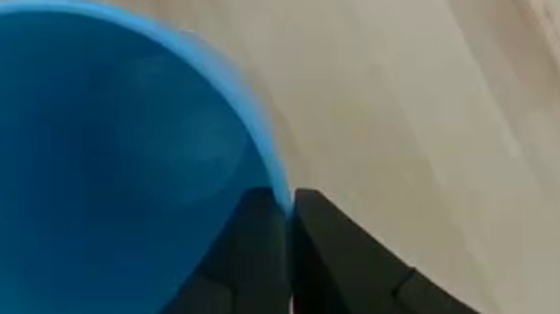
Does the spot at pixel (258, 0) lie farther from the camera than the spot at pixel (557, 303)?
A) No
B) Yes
A)
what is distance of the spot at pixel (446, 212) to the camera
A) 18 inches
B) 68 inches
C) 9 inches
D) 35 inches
C)
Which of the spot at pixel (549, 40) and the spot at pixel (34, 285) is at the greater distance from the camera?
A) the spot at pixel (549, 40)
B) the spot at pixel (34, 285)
A)
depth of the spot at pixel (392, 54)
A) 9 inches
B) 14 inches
A)
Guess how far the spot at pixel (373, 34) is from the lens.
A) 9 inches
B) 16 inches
A)
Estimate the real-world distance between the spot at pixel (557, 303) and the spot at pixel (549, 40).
6 inches.
